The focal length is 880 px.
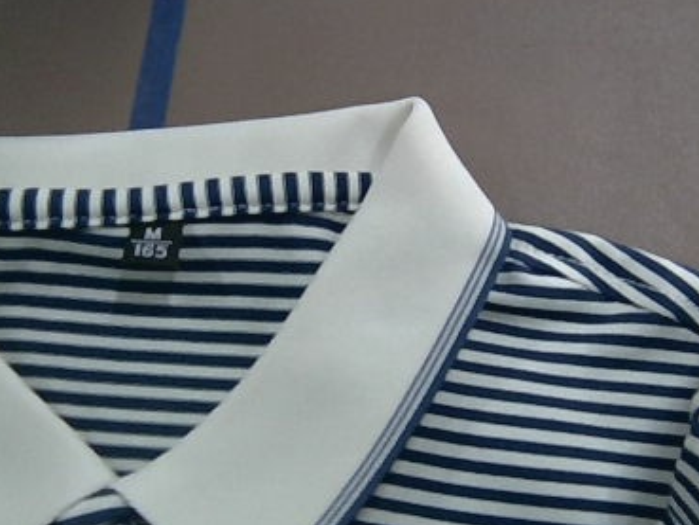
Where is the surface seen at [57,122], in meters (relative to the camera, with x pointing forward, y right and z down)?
(0.257, -0.083, -0.040)

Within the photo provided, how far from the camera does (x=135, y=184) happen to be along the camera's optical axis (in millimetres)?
237

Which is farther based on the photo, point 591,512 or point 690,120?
point 690,120

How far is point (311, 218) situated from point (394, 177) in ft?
0.081

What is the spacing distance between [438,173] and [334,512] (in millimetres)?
89

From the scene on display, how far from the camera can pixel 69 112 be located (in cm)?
25.8

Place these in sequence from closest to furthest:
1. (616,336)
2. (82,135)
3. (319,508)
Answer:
(319,508) → (616,336) → (82,135)

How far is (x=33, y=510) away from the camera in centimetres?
20.5

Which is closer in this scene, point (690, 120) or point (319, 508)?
point (319, 508)

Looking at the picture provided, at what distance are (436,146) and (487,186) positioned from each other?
0.91 inches

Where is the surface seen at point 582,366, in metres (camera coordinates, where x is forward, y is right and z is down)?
(0.219, 0.059, 0.026)

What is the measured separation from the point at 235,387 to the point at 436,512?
0.058 m

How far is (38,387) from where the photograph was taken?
0.224 m

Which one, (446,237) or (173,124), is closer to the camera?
(446,237)

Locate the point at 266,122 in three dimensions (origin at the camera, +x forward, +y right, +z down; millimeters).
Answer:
(245, -23, -38)

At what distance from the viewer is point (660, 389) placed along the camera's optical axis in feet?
0.707

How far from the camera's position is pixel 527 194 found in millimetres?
242

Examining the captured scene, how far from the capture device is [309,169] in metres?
0.237

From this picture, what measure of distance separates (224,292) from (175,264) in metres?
0.015

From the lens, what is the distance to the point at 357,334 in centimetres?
21.7

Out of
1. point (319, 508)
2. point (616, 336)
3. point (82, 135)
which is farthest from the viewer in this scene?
point (82, 135)

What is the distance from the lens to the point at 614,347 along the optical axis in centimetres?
22.0

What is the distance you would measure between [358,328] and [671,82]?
4.66 inches
